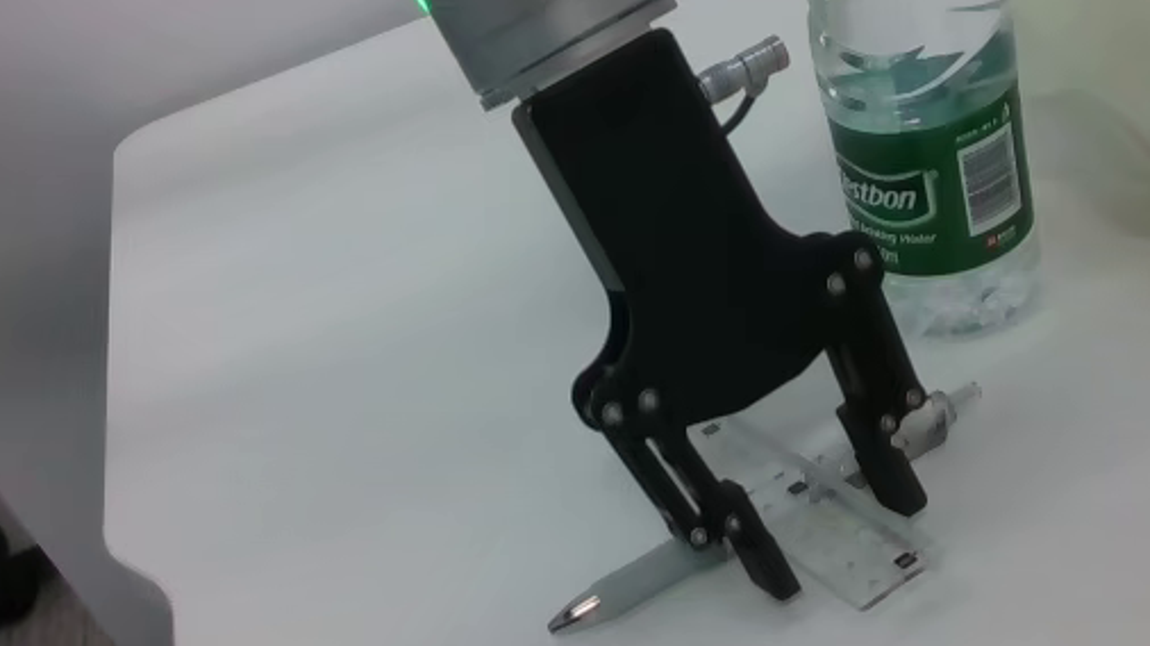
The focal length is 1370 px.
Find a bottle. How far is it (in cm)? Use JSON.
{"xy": [914, 60], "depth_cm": 39.4}
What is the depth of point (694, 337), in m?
0.335
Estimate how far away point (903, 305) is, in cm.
45.3
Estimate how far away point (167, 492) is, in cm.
50.3
